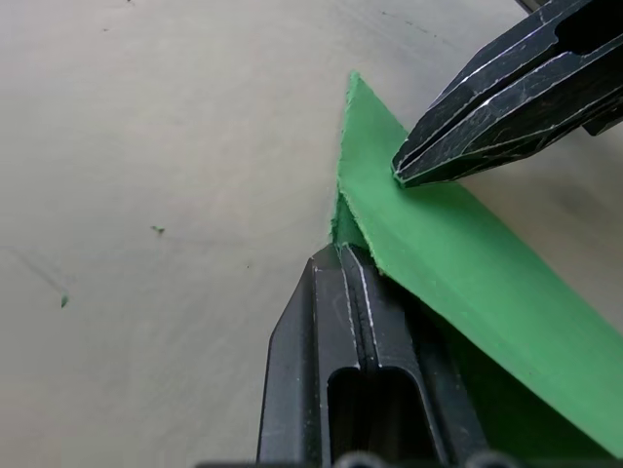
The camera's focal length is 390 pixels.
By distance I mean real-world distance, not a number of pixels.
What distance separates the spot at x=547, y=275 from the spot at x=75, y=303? approximately 13.1 cm
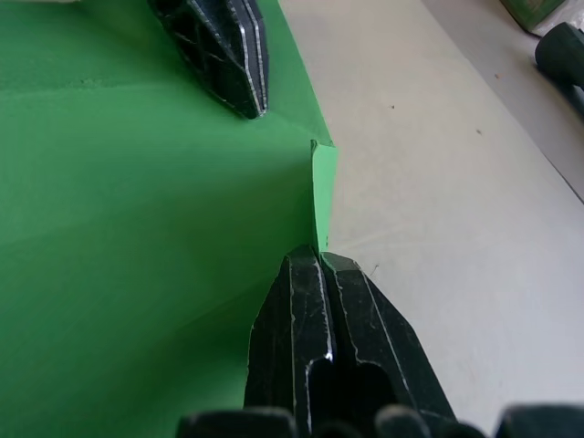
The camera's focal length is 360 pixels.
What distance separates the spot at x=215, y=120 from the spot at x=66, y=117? approximately 4.5 cm
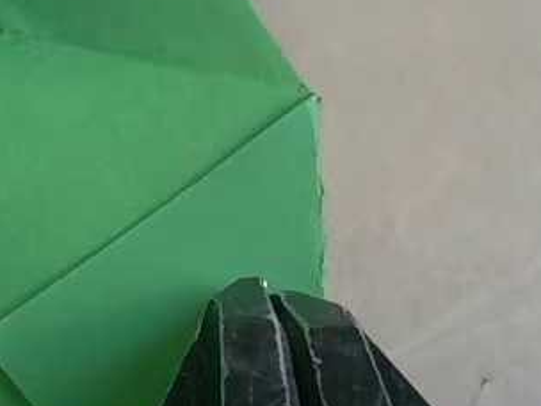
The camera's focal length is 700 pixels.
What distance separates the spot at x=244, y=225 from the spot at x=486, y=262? approximately 4.2 cm
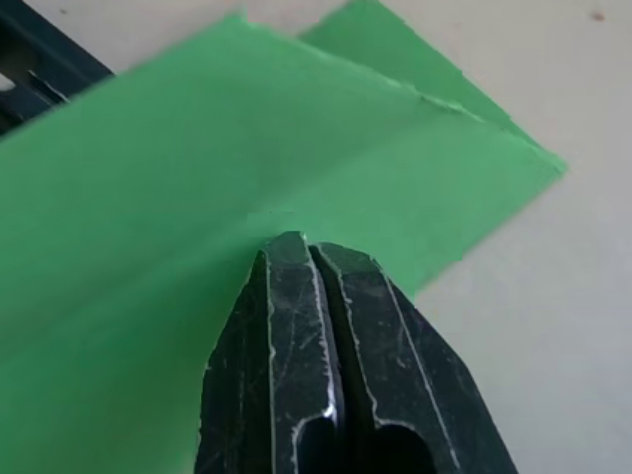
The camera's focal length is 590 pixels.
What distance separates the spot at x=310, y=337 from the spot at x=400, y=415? approximately 1.3 cm
